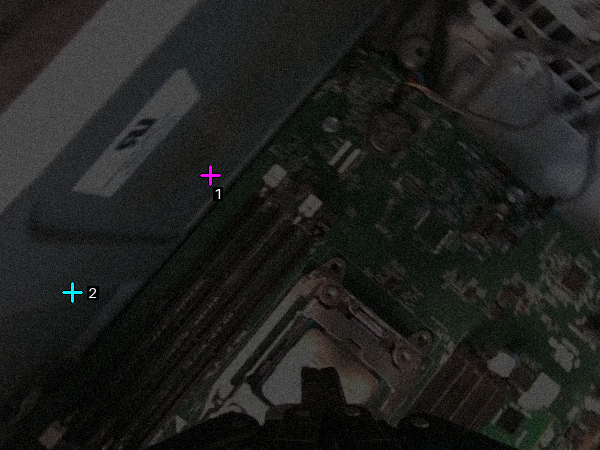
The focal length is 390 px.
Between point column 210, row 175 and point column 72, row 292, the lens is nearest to point column 72, row 292.
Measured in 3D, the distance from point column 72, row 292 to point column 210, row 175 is 64 mm.
